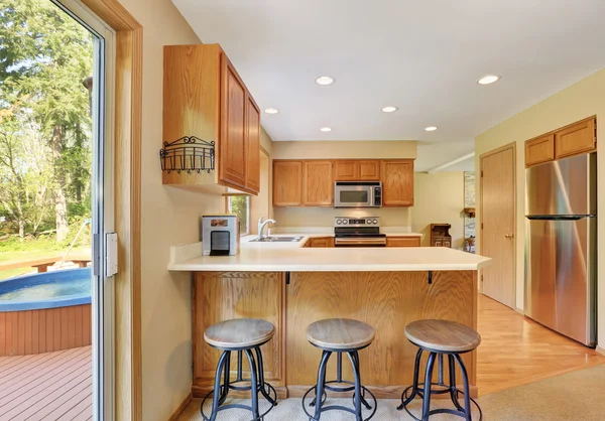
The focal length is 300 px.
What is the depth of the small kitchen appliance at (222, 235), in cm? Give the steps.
Edge pixels: (220, 214), (220, 255)
Physical span: about 27.8 cm
Span in pixels = 255 - 214 = 41 px
Depth = focal length * physical span / span in pixels = 300 * 27.8 / 41 = 203.4 cm
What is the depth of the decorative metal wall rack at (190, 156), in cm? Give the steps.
Edge pixels: (159, 154), (215, 154)
Physical span: about 28.7 cm
Span in pixels = 215 - 159 = 56 px
Depth = focal length * physical span / span in pixels = 300 * 28.7 / 56 = 153.8 cm
